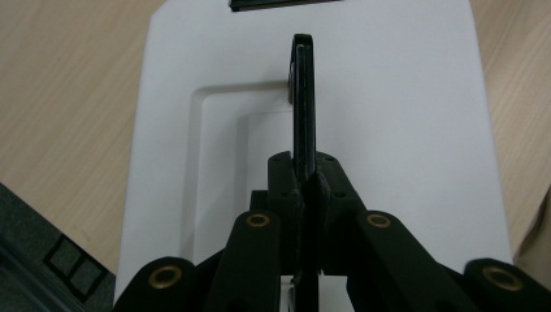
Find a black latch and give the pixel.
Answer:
(276, 4)

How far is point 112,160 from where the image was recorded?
0.256 m

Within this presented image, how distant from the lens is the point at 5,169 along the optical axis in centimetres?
26.7

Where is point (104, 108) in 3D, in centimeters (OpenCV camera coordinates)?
(-16.3, -4.5, 26.7)

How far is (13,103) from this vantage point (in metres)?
0.279

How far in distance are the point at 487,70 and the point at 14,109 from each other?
1.455 ft

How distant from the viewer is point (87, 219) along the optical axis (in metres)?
0.248

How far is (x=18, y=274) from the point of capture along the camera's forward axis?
0.952 meters

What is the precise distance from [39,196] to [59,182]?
0.073ft

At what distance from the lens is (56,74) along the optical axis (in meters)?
0.280

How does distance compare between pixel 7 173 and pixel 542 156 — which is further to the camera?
pixel 7 173

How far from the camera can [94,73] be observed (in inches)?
10.84

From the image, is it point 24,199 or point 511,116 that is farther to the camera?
point 24,199

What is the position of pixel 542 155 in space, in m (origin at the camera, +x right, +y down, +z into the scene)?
(0.213, -0.001, 0.224)

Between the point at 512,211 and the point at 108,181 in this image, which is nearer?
the point at 512,211

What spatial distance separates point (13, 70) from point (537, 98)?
49.0cm

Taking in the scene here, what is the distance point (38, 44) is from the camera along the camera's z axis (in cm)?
28.9
